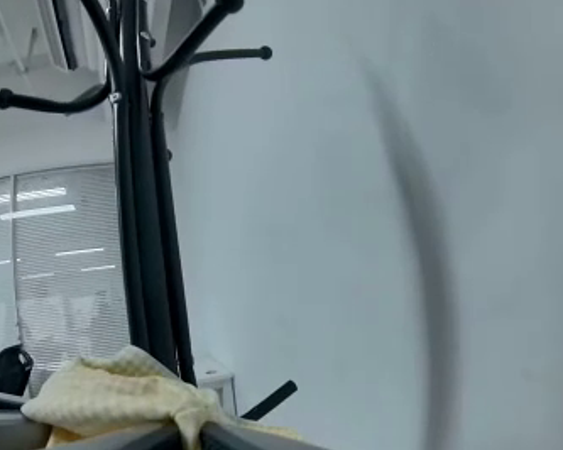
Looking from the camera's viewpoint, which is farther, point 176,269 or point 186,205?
point 186,205

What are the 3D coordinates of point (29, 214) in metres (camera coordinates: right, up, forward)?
(-1.901, 0.223, 1.397)

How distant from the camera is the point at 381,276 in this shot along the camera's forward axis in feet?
1.640

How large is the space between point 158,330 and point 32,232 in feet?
6.975

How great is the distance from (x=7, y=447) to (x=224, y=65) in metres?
1.394

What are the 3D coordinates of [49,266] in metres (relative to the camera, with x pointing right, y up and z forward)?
(-1.677, -0.215, 1.360)

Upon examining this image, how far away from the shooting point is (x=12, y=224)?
1.301m

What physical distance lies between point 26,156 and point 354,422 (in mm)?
2743

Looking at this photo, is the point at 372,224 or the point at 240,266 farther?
the point at 240,266

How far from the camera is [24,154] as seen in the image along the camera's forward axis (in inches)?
59.47

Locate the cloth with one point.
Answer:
[129, 389]

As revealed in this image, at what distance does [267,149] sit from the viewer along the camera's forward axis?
864 mm

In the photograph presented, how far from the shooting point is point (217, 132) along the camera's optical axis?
1272mm

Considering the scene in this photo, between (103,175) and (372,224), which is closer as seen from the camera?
(372,224)

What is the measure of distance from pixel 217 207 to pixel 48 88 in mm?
1979

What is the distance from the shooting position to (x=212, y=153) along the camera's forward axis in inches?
53.45

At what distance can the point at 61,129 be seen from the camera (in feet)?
5.700

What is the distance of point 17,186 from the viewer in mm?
1405
